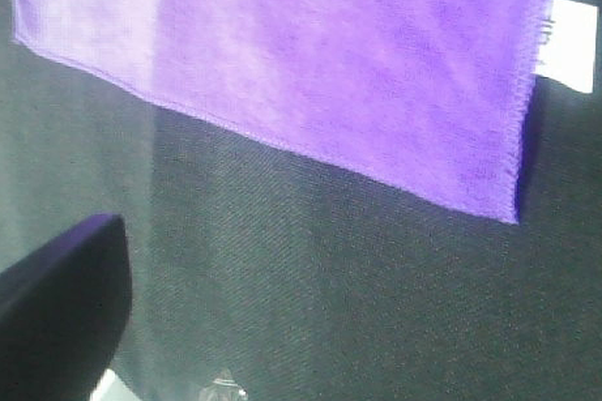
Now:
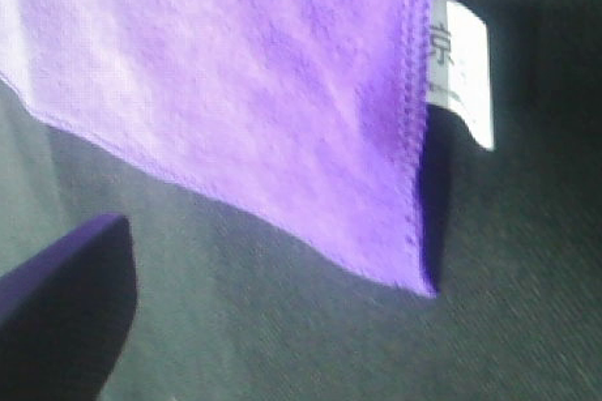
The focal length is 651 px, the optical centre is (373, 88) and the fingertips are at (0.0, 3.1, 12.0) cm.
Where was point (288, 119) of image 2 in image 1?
[405, 92]
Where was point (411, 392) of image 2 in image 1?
[482, 312]
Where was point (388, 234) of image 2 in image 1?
[490, 169]
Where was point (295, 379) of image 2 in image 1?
[374, 316]
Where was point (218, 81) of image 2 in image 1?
[343, 65]
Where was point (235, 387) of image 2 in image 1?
[316, 327]
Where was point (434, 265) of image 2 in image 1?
[519, 198]
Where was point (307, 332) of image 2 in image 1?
[392, 272]
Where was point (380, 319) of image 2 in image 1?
[466, 248]
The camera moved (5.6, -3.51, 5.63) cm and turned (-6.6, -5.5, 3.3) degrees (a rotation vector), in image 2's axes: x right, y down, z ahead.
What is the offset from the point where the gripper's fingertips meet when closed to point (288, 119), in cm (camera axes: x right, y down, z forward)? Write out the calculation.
Same point in image 1: (405, 92)
Lens distortion: small
Without the rotation = (405, 92) rotated by (6.6, 5.5, -3.3) degrees = (467, 13)
Disparity in x = 467 - 288 = 179 px
Pixels from centre = 467 - 373 = 94 px
Depth = (focal length × move right - pixels from centre × move ahead) / disparity = (651 × 5.6 - 94 × 5.63) / 179 = (3645.6 - 529.22) / 179 = 3116.38 / 179 = 17.4 cm
Right of the camera = (x - centre x) × depth / focal length = (288 - 373) × 17.4 / 651 = -2.3 cm
Down from the camera = (y - centre y) × depth / focal length = (119 - 88) × 17.4 / 651 = 0.8 cm
Offset = (right, down, depth) - fingertips = (-2.3, 0.8, 17.4) - (0.0, 3.1, 12.0) = (-2.3, -2.3, 5.4) cm
If I closed now, would that point be between the fingertips? no
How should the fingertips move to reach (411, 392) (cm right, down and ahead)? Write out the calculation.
Same point in image 1: (482, 312)
Lens distortion: small
Without the rotation = (482, 312) rotated by (6.6, 5.5, -3.3) degrees = (554, 227)
Disparity in y = 227 - 392 = -165 px
Pixels from centre = 227 - 88 = 139 px
Depth = (focal length × move down - pixels from centre × move ahead) / disparity = (651 × (-3.51) - 139 × 5.63) / (-165) = (-2285.01 - 782.57) / (-165) = -3067.58 / (-165) = 18.6 cm
Right of the camera = (x - centre x) × depth / focal length = (411 - 373) × 18.6 / 651 = 1.1 cm
Down from the camera = (y - centre y) × depth / focal length = (392 - 88) × 18.6 / 651 = 8.7 cm
Offset = (right, down, depth) - fingertips = (1.1, 8.7, 18.6) - (0.0, 3.1, 12.0) = (1.1, 5.6, 6.6) cm
If I closed now, would that point be between the fingertips? no
